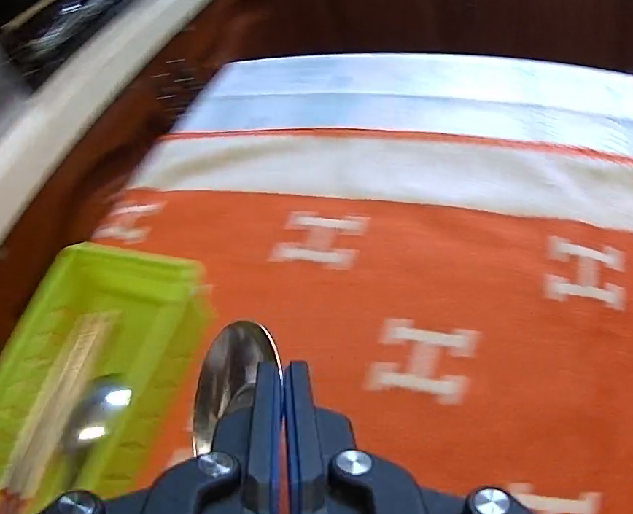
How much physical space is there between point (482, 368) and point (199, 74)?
51.5cm

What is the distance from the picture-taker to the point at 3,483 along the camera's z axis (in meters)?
0.222

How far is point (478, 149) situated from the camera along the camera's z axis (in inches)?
12.25

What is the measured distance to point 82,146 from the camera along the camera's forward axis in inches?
15.34

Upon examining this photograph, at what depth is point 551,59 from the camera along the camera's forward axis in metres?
0.709

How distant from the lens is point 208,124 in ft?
1.386

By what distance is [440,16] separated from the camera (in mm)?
719

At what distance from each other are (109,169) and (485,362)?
408mm

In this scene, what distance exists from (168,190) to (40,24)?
0.453 m

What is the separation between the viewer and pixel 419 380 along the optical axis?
22.4 cm

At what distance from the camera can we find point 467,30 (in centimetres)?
72.4

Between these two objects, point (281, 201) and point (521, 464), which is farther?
point (281, 201)

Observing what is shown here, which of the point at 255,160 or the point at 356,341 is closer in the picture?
the point at 356,341

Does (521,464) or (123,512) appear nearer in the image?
(123,512)

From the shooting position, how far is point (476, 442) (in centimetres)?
19.7

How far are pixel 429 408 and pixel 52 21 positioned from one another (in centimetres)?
69.7

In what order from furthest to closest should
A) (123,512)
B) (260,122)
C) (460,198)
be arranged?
(260,122) > (460,198) > (123,512)

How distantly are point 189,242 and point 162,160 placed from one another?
11.9cm

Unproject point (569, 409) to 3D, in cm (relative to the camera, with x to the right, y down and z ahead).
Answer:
(13.1, 7.7, 19.2)

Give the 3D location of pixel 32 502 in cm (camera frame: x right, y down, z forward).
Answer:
(-18.1, 16.1, 21.4)

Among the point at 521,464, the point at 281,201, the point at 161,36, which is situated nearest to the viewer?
the point at 521,464

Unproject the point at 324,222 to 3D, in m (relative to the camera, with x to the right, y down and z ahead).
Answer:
(0.005, -0.023, 0.304)

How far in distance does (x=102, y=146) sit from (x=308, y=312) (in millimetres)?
305
